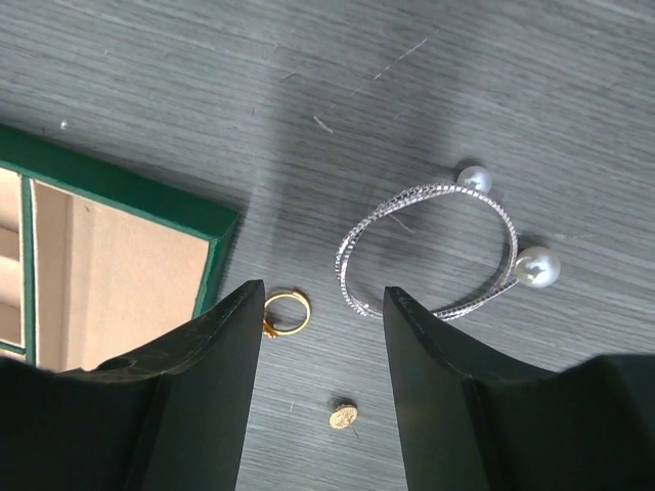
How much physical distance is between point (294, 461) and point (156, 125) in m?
0.191

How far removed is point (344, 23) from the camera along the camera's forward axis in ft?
0.406

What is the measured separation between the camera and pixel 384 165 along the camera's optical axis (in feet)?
0.472

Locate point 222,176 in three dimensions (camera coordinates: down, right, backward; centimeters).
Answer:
(-2.6, -4.0, -15.1)

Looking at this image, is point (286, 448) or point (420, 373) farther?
point (286, 448)

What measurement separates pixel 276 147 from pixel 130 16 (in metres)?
0.062

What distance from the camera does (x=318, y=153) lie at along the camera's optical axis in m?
0.144

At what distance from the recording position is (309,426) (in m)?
0.212

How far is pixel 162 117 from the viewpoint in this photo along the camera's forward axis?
142 millimetres

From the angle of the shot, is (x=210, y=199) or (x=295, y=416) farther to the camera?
(x=295, y=416)

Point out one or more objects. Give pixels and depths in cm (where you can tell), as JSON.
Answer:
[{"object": "small gold ring", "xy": [305, 312]}, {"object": "tiny gold stud", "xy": [343, 416], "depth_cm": 19.9}, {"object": "thin silvery hoop bracelet", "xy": [409, 197]}]

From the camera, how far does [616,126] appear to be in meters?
0.132

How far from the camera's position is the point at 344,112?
0.136 meters

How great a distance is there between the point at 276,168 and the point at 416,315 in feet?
0.245

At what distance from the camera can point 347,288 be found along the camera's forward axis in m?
0.169

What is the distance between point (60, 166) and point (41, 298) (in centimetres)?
5.7

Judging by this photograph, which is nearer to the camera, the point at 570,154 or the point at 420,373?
the point at 420,373

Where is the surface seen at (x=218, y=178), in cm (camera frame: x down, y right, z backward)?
(-2.5, -4.2, -15.1)
